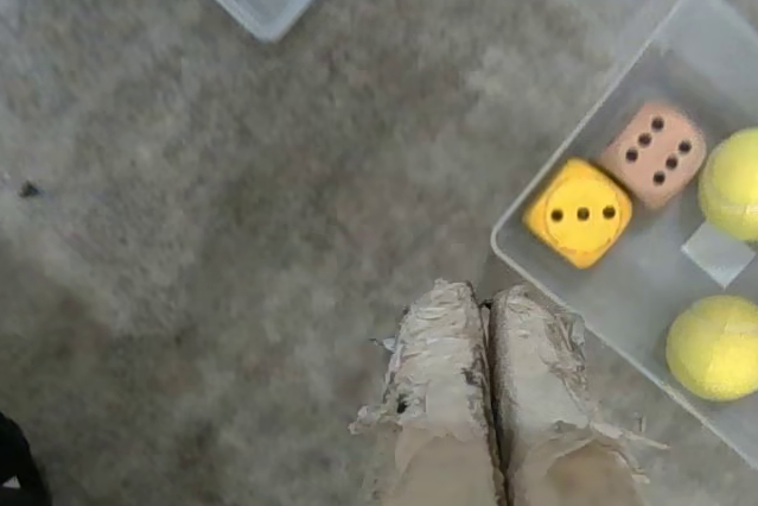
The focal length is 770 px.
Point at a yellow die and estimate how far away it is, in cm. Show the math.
Position in the image: (580, 210)
Opposite edges: (552, 247), (609, 179)
Apparent size = sqrt((609 - 552)**2 + (247 - 179)**2) = 89 px
True size ~ 5.0 cm
Distance = focal length * true size / apparent size = 770 * 5.0 / 89 = 43.3 cm
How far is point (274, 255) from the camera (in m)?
0.505
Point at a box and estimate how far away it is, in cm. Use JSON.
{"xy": [706, 65], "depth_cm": 41.9}
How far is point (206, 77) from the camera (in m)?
0.487
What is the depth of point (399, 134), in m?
0.488
